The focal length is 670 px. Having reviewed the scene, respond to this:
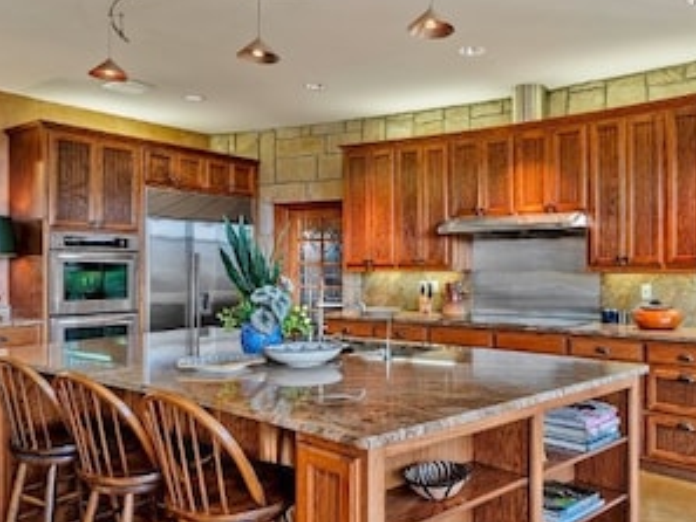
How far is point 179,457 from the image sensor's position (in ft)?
7.30

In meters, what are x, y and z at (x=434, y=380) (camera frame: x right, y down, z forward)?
(0.33, 0.44, 2.43)

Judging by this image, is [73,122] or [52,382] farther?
[73,122]

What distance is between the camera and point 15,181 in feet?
20.0

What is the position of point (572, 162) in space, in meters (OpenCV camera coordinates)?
(1.69, -0.73, 4.80)

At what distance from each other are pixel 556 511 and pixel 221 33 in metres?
3.50

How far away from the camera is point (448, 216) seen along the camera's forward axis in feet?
18.4

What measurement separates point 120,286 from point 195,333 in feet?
7.55

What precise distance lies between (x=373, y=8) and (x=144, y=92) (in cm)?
279

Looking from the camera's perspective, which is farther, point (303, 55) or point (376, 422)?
point (303, 55)

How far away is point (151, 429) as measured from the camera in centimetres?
226

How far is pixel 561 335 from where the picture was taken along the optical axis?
14.3 ft

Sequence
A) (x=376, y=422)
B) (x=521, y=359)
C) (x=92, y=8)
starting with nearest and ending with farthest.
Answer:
(x=376, y=422), (x=521, y=359), (x=92, y=8)

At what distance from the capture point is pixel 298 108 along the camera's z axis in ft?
21.2

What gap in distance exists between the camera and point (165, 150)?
21.6ft

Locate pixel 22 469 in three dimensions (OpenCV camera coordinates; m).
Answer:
(-1.35, 0.90, 3.11)

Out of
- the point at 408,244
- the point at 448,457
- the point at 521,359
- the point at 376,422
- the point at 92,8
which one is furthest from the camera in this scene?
the point at 408,244

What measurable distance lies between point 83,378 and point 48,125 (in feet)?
12.7

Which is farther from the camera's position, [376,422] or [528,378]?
[528,378]

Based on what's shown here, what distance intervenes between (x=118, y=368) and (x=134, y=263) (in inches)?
140

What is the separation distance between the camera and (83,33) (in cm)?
459

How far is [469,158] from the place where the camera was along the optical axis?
5475 millimetres

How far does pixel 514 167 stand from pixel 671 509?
9.16 ft
